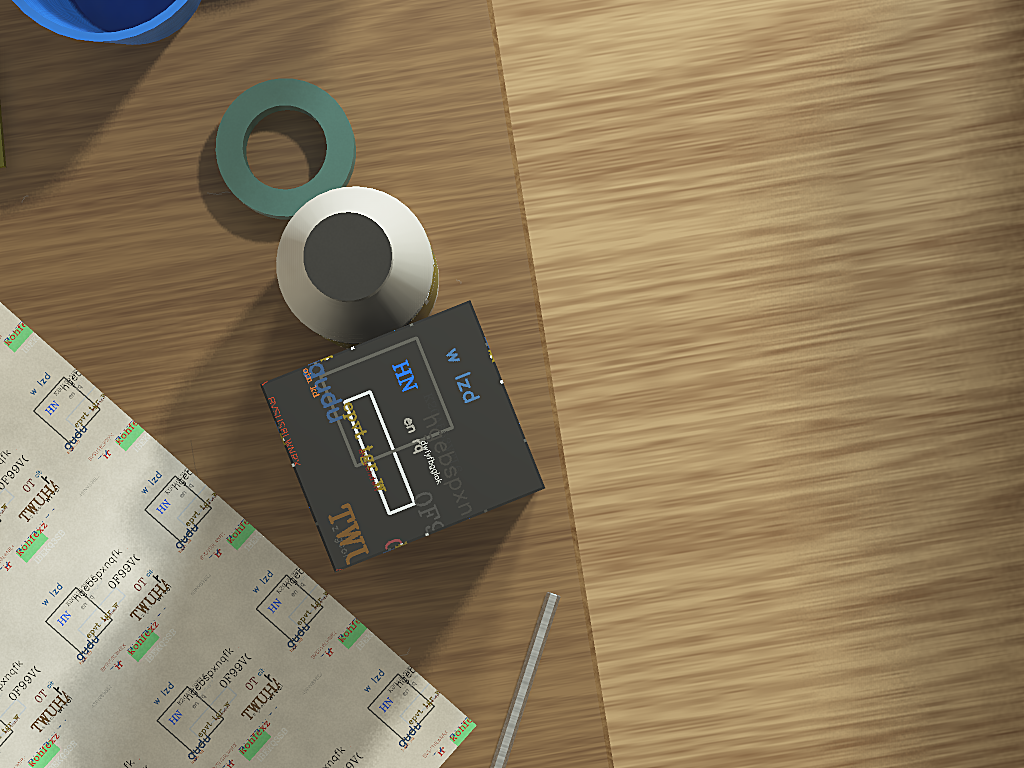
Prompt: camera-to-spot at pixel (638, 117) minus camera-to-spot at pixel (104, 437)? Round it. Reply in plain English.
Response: Measured from the camera, the spot at pixel (638, 117) sits behind the spot at pixel (104, 437) by 0.8 m.

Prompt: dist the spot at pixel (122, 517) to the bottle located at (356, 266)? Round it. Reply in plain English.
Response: Measured in 3D, the distance from the spot at pixel (122, 517) to the bottle located at (356, 266) is 0.2 m.

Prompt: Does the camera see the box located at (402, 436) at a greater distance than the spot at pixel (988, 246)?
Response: No.

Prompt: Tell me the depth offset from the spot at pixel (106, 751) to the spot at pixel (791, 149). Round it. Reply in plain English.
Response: The spot at pixel (791, 149) sits deeper in the scene than the spot at pixel (106, 751), by 0.8 m.

